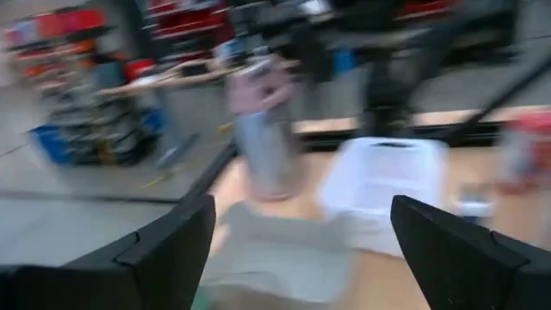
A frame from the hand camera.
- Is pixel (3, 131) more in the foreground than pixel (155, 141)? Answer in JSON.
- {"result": false}
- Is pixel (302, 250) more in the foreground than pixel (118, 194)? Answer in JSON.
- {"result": true}
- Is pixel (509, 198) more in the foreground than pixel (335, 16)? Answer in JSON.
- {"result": false}
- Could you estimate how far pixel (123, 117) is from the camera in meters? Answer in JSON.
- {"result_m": 2.90}
